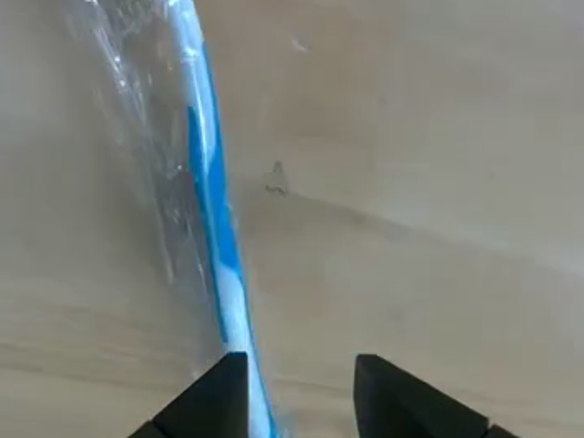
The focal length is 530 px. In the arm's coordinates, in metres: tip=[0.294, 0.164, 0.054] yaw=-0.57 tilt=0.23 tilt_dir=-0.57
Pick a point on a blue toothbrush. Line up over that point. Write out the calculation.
Blue toothbrush: at (219, 250)
Spot straight below the gripper: (254, 310)
Gap right in the picture: about -0.009 m
Gap up in the picture: about 0.018 m
Picture right, in the arm's axes = (cos(yaw), sin(yaw)) = (cos(-0.57), sin(-0.57)) = (0.842, -0.540)
Picture up, in the arm's axes = (-sin(yaw), cos(yaw)) = (0.540, 0.842)
Move = gap right * picture right + gap up * picture up = -0.009 * (0.842, -0.540) + 0.018 * (0.540, 0.842) = (0.002, 0.020) m
New position = tip + move = (0.294, 0.164) + (0.002, 0.020) = (0.296, 0.184) m
Length of the move = sqrt(0.002^2 + 0.020^2) = 0.02010 m
Lined up to begin with (within 0.02 m)? 0.02010 >= 0.02, so no
